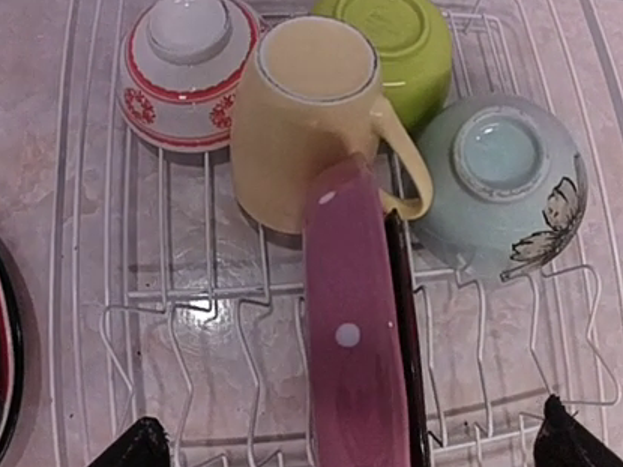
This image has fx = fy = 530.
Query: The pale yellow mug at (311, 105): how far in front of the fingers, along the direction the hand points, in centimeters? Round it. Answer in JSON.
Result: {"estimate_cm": 15}
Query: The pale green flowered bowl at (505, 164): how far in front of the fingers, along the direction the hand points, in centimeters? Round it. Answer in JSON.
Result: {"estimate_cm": 18}
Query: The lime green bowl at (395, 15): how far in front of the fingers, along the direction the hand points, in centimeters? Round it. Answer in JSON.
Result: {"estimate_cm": 27}
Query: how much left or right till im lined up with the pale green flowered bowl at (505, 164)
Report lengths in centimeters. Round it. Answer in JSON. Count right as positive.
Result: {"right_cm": 8}
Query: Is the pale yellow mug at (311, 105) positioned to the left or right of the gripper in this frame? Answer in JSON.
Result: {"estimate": "left"}
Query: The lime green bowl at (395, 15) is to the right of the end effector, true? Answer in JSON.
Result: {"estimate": true}
